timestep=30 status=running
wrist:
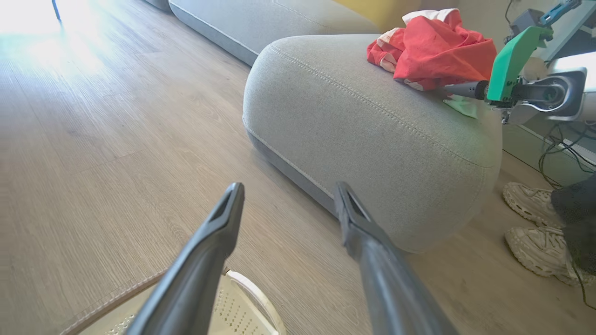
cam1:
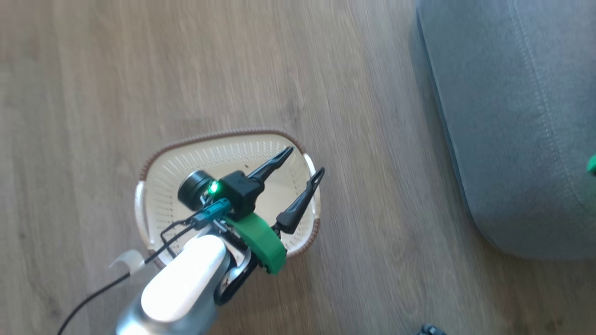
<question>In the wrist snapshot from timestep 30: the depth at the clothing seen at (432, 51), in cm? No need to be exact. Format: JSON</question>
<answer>{"answer_cm": 39}</answer>
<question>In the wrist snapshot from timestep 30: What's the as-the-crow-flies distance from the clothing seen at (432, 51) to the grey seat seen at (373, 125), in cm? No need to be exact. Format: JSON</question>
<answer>{"answer_cm": 17}</answer>
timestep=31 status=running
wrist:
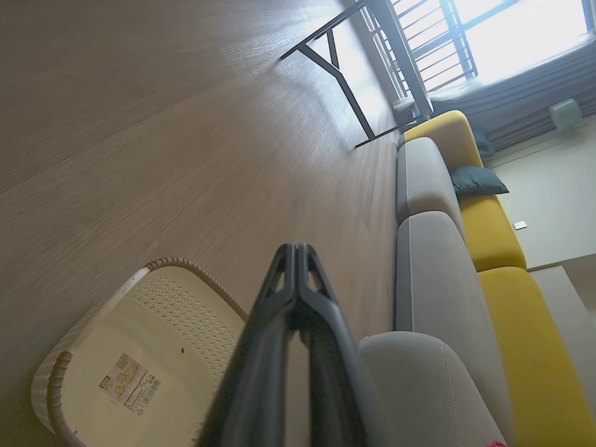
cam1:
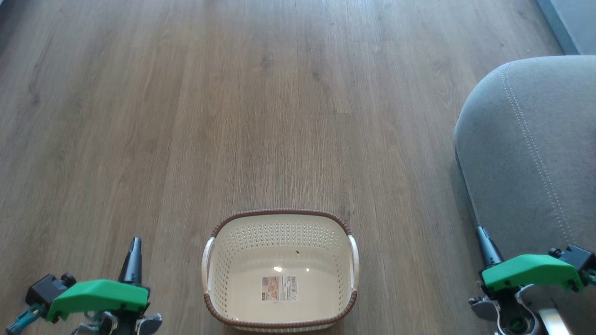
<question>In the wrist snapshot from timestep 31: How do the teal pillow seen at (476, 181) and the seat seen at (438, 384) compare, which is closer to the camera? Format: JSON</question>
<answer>{"answer": "seat"}</answer>
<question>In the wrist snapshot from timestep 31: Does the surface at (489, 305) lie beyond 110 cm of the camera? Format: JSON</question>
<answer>{"answer": true}</answer>
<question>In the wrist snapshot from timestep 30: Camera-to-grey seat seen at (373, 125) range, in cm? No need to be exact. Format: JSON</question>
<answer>{"answer_cm": 41}</answer>
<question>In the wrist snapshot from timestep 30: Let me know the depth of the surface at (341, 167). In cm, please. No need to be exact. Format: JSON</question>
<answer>{"answer_cm": 47}</answer>
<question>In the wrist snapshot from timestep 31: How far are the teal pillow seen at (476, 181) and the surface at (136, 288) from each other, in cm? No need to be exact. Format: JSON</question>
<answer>{"answer_cm": 262}</answer>
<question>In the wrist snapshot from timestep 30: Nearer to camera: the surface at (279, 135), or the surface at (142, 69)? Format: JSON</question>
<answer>{"answer": "surface at (279, 135)"}</answer>
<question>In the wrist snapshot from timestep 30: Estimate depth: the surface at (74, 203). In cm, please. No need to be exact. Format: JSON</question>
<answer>{"answer_cm": 47}</answer>
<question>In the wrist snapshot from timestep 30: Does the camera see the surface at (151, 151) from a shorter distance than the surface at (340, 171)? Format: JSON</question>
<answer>{"answer": false}</answer>
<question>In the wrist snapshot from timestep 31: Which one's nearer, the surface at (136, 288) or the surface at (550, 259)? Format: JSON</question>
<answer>{"answer": "surface at (136, 288)"}</answer>
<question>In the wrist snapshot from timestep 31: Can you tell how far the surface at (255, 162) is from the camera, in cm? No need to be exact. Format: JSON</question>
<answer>{"answer_cm": 89}</answer>
